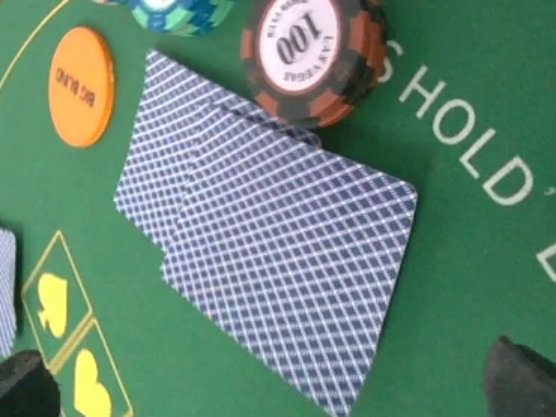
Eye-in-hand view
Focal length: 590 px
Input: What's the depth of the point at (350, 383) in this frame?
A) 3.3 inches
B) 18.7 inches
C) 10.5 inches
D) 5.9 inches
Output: D) 5.9 inches
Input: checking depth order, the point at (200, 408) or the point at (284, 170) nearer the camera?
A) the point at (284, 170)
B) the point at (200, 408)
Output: A) the point at (284, 170)
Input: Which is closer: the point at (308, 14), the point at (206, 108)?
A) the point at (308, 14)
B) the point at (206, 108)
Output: A) the point at (308, 14)
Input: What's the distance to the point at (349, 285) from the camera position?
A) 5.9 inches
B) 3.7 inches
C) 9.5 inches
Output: A) 5.9 inches
